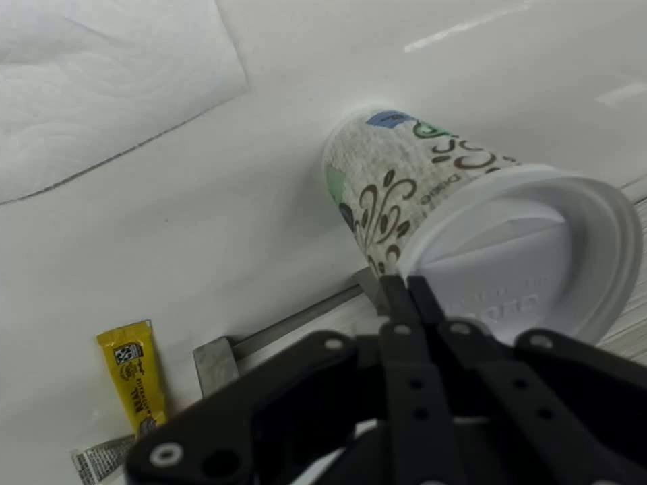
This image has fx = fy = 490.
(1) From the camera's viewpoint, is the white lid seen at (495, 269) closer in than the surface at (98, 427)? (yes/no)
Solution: Yes.
